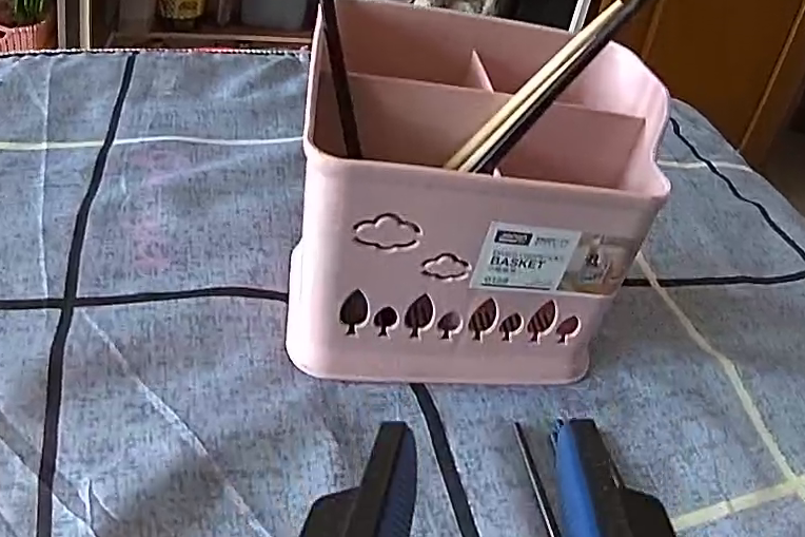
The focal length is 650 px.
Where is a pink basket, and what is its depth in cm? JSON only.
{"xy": [425, 273], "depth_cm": 25.6}
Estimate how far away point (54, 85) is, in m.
0.403
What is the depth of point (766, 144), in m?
1.911
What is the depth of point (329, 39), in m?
0.229
